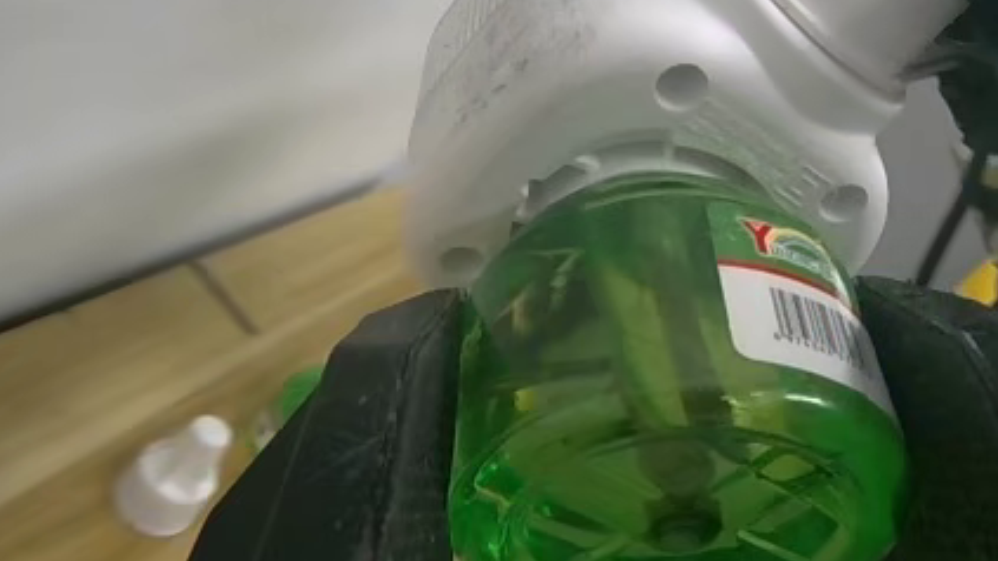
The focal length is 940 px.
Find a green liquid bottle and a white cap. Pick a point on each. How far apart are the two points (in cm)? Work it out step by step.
Green liquid bottle: at (683, 451), depth ~ 7.4 cm
White cap: at (168, 486), depth ~ 31.8 cm
Gap across the image ~ 16.7 cm
Depth gap = 31.8 - 7.4 = 24.4 cm
Distance = sqrt(gap across the image**2 + depth gap**2) = sqrt(16.7**2 + 24.4**2) = 29.6 cm
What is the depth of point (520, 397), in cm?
7.8
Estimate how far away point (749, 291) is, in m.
0.081
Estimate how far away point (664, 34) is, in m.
0.100
